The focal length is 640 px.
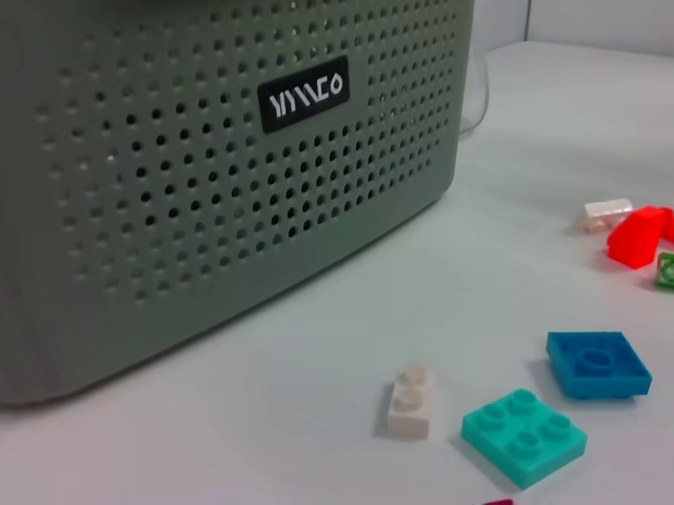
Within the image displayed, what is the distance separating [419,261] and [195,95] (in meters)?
0.17

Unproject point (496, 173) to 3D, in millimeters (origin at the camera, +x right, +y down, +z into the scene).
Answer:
(126, -64, 487)

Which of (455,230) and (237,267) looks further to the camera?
(455,230)

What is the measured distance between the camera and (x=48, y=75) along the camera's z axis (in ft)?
0.69

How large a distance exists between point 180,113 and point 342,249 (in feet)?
0.43

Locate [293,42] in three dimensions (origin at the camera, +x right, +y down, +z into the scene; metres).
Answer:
(-0.016, -0.092, 0.277)

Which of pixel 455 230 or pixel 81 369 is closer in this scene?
pixel 81 369

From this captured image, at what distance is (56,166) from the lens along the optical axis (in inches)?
8.75

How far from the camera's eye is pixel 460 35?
38.2cm

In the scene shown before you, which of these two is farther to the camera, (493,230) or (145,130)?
(493,230)

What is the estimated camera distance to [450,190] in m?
0.46

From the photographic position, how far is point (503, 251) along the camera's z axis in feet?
1.24

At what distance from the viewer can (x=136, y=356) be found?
27.6cm

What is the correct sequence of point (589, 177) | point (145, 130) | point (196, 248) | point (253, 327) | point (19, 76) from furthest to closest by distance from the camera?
point (589, 177) → point (253, 327) → point (196, 248) → point (145, 130) → point (19, 76)

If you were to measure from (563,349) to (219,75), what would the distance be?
0.18 meters

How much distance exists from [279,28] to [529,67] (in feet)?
1.95

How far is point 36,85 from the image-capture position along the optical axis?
20.8 cm

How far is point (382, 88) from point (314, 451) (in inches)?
7.45

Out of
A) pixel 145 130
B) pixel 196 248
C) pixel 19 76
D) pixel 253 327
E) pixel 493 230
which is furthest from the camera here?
pixel 493 230

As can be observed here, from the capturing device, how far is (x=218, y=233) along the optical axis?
0.921 feet

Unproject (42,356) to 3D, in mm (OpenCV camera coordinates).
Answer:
(-110, 38, 248)

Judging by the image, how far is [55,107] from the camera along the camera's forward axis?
0.21 m

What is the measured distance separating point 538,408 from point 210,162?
0.16 m
